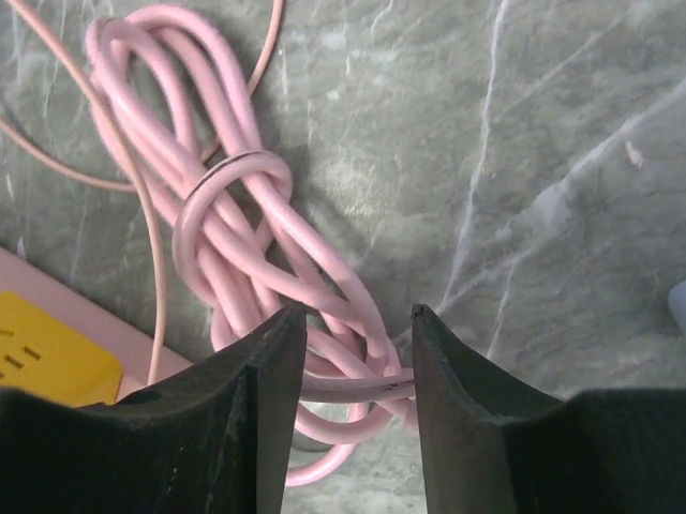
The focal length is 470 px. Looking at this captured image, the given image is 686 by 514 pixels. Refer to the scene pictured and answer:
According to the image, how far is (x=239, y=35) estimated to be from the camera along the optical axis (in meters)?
0.176

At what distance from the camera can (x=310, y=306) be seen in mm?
177

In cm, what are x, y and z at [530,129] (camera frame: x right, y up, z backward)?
(6.4, 4.3, -15.3)

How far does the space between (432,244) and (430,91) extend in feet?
0.178

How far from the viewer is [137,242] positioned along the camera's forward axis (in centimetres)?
20.6

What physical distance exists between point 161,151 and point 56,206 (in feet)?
0.257

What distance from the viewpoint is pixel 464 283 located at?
169 millimetres

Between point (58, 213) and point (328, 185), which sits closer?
point (328, 185)

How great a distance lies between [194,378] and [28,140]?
0.183 m

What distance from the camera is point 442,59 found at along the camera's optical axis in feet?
0.515

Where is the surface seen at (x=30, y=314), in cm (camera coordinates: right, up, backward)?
(-11.6, -2.1, -18.1)

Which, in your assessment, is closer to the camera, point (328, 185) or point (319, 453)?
point (328, 185)

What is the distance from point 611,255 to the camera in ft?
0.500

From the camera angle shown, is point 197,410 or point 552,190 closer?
point 197,410

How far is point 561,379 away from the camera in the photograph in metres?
0.165

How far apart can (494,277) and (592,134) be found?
0.191 ft

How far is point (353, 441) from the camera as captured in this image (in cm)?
16.2

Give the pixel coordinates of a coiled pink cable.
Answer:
(224, 214)
